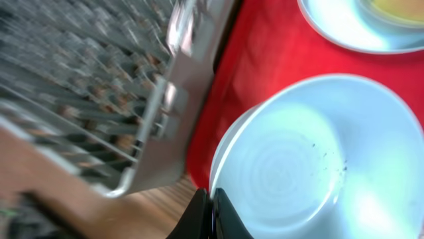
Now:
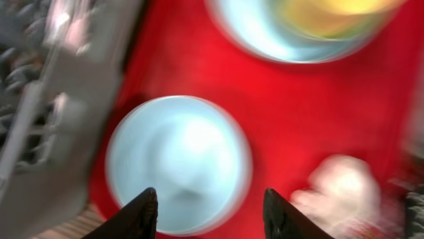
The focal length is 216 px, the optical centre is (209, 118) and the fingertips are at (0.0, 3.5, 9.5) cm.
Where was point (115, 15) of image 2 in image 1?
[212, 24]
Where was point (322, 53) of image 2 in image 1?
[420, 40]
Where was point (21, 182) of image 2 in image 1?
[150, 147]
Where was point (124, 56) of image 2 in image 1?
[215, 58]
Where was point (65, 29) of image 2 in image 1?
[181, 38]
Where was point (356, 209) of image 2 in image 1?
out of view
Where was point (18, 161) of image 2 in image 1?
[150, 132]
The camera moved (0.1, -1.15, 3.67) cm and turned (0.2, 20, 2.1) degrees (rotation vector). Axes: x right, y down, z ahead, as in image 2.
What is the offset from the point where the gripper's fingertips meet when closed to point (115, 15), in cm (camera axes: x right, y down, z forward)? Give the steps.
Same point in image 1: (212, 24)
Lens distortion: small, but there's too little parallax to triangulate reliably
Estimated depth ~ 18.9 cm
Right of the camera ~ -8.4 cm
Down from the camera ~ -9.1 cm
Offset = (right, down, depth) - fingertips = (-8.4, -9.1, 18.9) - (0.0, 3.5, 9.5) = (-8.4, -12.6, 9.4) cm
Between the fingers? no
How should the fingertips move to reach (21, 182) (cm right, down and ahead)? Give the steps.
Same point in image 1: (150, 147)
Lens distortion: small, but there's too little parallax to triangulate reliably
Estimated depth ~ 15.4 cm
Right of the camera ~ -13.6 cm
Down from the camera ~ 4.6 cm
Offset = (right, down, depth) - fingertips = (-13.6, 4.6, 15.4) - (0.0, 3.5, 9.5) = (-13.6, 1.1, 5.9) cm
Between the fingers? no
